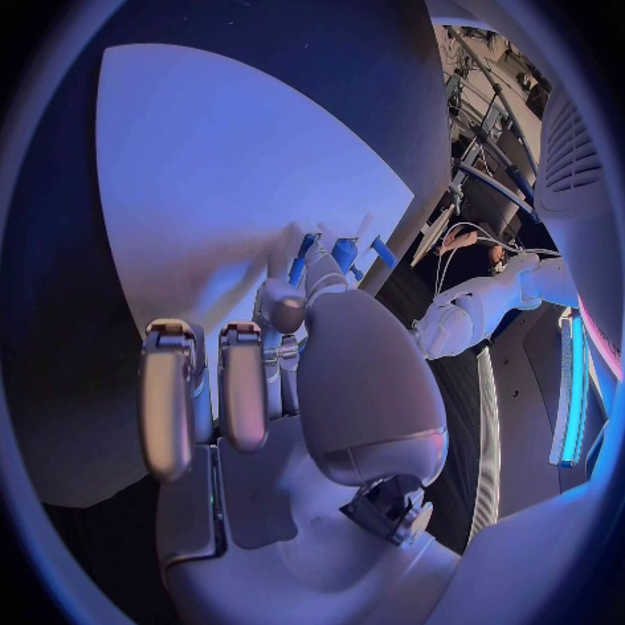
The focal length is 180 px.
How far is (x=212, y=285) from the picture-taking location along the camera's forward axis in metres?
0.10

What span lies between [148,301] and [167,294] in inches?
0.45

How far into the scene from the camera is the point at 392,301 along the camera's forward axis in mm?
1823

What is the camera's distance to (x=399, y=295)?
6.235 feet

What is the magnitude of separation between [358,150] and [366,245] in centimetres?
13.3

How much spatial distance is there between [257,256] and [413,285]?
2378mm

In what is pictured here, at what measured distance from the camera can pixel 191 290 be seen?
93 millimetres

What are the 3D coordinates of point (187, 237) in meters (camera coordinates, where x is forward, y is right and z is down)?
(0.073, -0.062, -0.030)

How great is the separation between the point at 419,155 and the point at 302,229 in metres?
0.22

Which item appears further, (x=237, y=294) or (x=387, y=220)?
(x=387, y=220)

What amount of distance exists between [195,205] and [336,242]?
0.356 ft

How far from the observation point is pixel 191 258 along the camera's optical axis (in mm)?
81

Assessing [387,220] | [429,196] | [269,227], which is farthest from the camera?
[429,196]

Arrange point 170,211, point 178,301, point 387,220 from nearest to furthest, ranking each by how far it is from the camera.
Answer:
point 170,211 < point 178,301 < point 387,220

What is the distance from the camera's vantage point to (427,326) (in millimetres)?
332

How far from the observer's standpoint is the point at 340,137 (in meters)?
0.10

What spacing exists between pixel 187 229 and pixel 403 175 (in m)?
0.25

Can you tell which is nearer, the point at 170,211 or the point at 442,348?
the point at 170,211

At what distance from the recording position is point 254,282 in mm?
134

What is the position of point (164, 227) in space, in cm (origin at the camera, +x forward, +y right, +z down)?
(6.0, -6.7, -3.1)

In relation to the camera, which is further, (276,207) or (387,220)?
(387,220)

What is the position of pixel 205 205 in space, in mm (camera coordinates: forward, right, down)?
(70, -51, -41)

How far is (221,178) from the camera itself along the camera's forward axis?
6.8 cm
